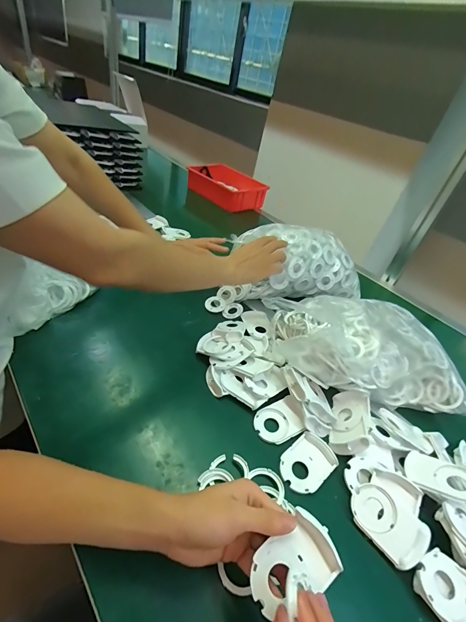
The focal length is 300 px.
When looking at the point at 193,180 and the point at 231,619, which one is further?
the point at 193,180

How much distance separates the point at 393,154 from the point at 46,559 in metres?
2.252

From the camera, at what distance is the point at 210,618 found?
11.05 inches

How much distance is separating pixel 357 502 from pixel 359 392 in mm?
162

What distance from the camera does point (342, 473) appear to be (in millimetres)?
405

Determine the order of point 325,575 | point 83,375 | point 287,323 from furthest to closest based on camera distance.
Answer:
point 287,323, point 83,375, point 325,575

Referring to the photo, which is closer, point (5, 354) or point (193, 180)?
point (5, 354)

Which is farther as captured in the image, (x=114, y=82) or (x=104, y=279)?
(x=114, y=82)

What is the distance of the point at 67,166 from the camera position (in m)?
0.537

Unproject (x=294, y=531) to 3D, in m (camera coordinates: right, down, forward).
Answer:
(0.058, 0.208, 0.279)

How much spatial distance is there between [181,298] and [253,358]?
222mm

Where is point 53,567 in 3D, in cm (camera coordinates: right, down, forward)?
(-47.5, 67.7, 78.5)

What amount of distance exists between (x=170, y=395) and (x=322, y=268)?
43.9 cm

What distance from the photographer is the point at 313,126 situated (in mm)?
1545

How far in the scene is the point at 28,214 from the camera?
10.77 inches

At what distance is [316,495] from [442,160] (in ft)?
3.858

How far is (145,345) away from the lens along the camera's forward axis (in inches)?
20.97

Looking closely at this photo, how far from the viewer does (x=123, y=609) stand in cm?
27.2

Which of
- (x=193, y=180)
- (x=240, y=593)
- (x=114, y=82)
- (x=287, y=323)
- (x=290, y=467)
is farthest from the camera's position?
(x=114, y=82)

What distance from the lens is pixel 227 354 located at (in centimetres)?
51.0

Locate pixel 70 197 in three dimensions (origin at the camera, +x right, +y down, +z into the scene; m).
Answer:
(-0.160, -0.112, 0.292)

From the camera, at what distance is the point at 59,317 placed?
0.541 metres

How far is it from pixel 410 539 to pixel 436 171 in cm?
116.8
